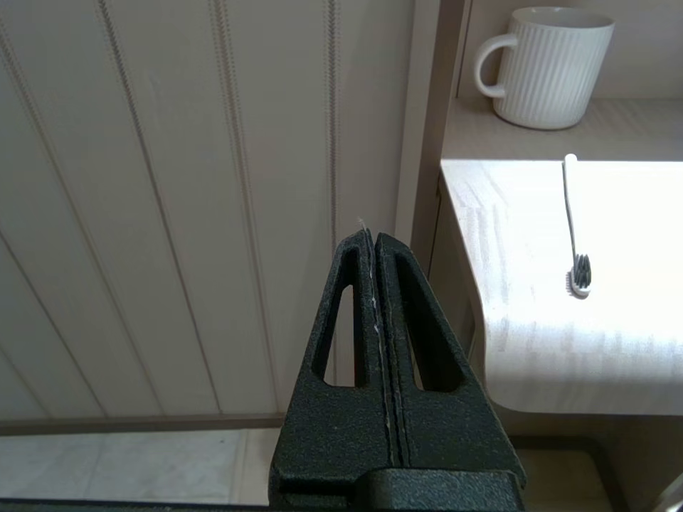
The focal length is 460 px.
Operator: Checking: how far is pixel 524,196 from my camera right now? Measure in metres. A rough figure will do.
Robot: 0.36 metres from the camera.
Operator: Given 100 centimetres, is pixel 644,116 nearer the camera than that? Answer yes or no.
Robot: Yes
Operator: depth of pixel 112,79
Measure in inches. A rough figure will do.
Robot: The camera is 17 inches from pixel 112,79.
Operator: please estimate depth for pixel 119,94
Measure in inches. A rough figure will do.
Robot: Looks like 17 inches.
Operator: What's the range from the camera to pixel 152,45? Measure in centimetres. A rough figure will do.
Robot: Roughly 41 centimetres.
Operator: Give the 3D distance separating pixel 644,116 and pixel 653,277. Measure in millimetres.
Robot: Straight line: 278 millimetres.
